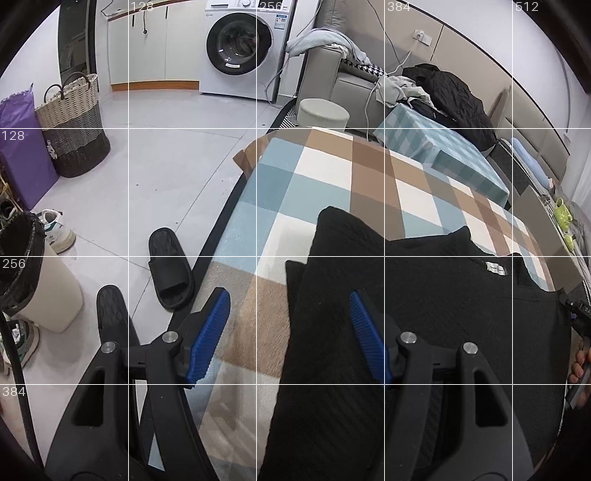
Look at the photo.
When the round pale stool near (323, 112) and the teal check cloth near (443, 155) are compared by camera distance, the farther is the round pale stool.
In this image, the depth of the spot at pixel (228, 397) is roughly 0.111 m.
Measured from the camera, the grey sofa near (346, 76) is 1.229 m away.
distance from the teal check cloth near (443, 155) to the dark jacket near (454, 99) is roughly 0.949 m
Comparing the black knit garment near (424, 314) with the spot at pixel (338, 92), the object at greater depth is the spot at pixel (338, 92).
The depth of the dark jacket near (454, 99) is 1.123 m.
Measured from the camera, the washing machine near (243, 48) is 1.254 m away.
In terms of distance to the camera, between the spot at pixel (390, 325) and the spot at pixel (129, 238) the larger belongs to the spot at pixel (129, 238).
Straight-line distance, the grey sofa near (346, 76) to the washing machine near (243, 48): 0.794 m.
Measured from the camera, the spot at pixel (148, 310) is 0.572 m away.
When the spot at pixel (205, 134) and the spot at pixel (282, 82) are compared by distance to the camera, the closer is the spot at pixel (205, 134).
